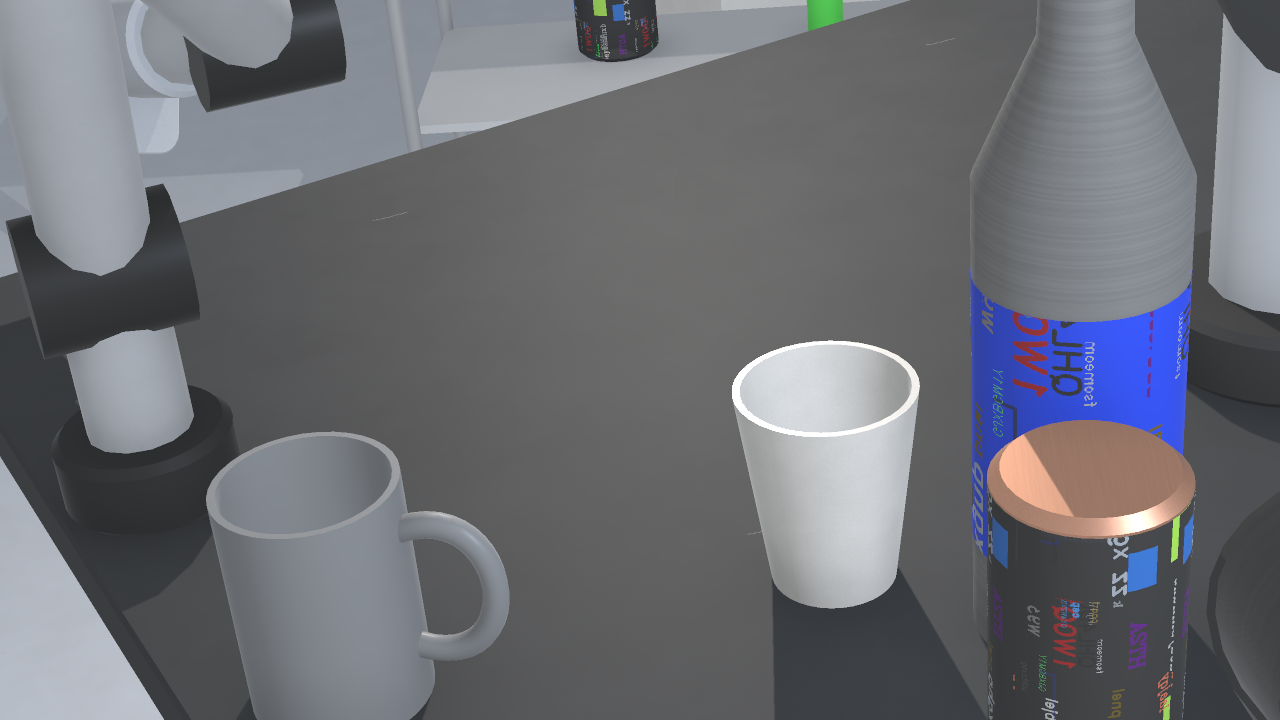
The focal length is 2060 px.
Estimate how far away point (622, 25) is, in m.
1.850
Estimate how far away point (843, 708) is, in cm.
76.0
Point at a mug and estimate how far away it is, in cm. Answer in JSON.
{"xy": [337, 582], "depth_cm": 73.2}
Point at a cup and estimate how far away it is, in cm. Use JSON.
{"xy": [829, 476], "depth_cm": 77.3}
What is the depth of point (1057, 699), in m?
0.675
